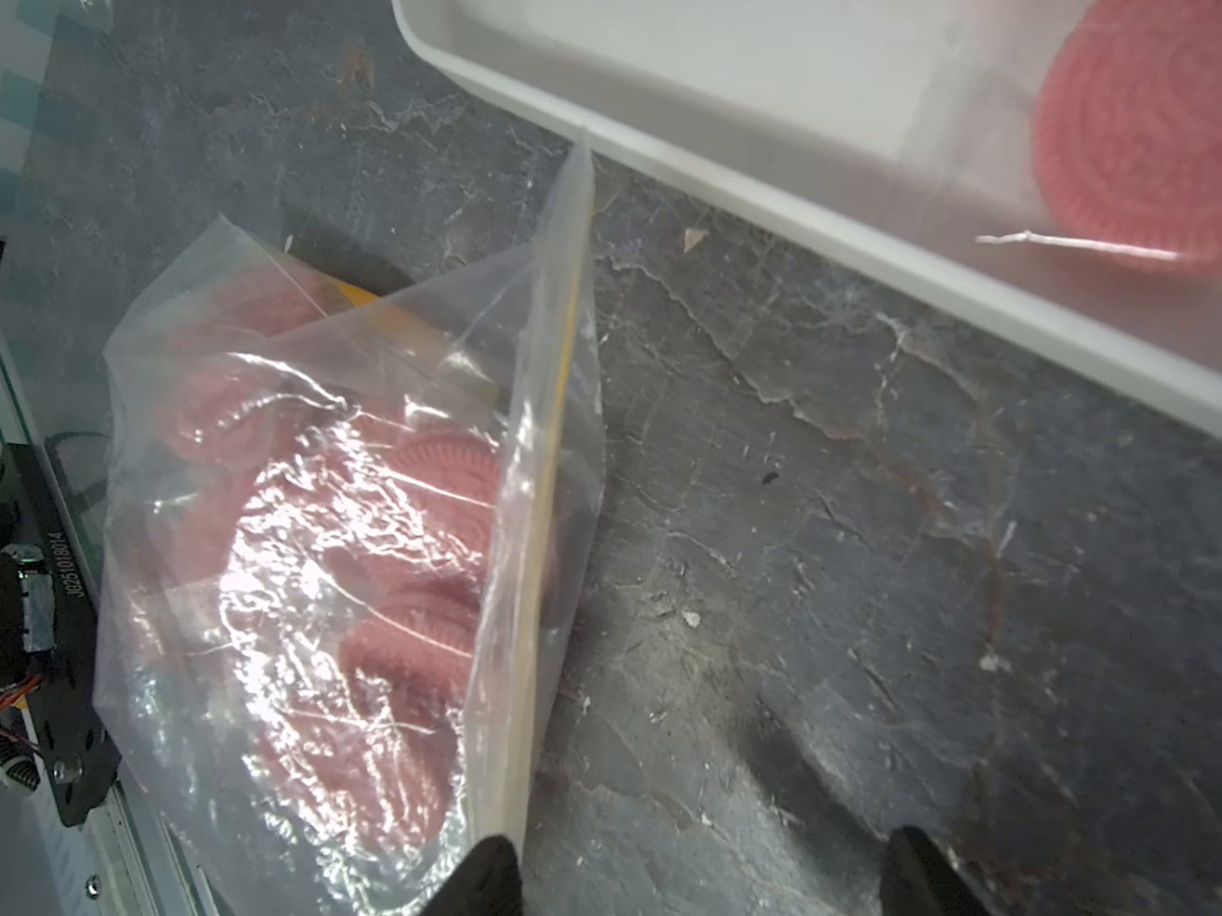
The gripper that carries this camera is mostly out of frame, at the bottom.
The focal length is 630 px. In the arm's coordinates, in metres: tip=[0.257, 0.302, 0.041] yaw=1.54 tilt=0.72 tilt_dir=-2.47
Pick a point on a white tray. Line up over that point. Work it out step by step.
White tray: at (752, 97)
Spot straight below the gripper: (774, 817)
Offset right in the image: about -0.001 m
Offset up in the image: about 0.133 m
Image right, in the arm's axes = (cos(yaw), sin(yaw)) = (cos(1.54), sin(1.54)) = (0.031, 1.000)
Image up, in the arm's axes = (-sin(yaw), cos(yaw)) = (-1.000, 0.031)
Move = offset right * image right + offset up * image up = -0.001 * (0.031, 1.000) + 0.133 * (-1.000, 0.031) = (-0.133, 0.003) m
Target = tip + move = (0.257, 0.302) + (-0.133, 0.003) = (0.124, 0.305) m
Distance to move = sqrt((-0.133)^2 + 0.003^2) = 0.133 m
Lined up before moving (within 0.02 m)? 0.133 >= 0.02, so no
